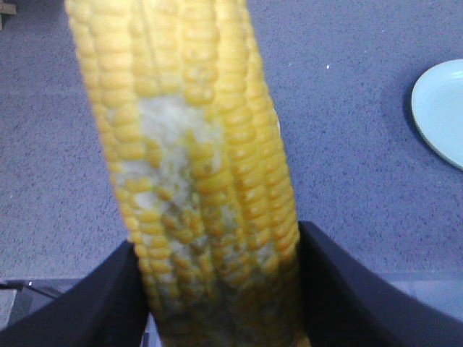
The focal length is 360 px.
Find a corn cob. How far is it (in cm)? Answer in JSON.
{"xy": [185, 116], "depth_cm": 8.9}
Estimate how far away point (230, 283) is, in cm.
10.0
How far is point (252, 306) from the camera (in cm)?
10.3
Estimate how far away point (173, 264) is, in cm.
10.0
